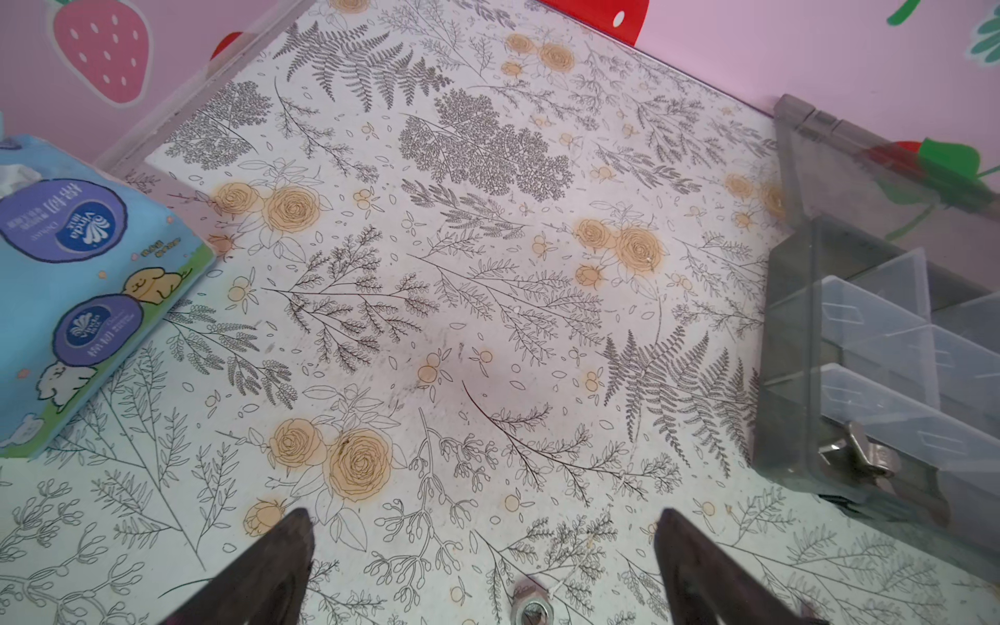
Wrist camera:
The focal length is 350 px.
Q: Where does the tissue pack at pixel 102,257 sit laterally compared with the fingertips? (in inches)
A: That's 7.6 in left.
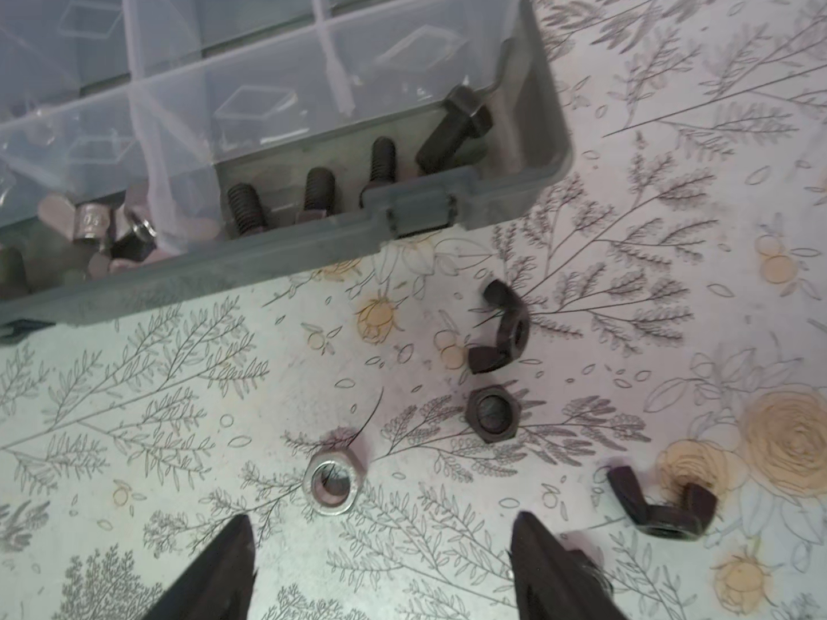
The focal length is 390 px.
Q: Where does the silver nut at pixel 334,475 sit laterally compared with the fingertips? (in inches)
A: That's 0.8 in left.
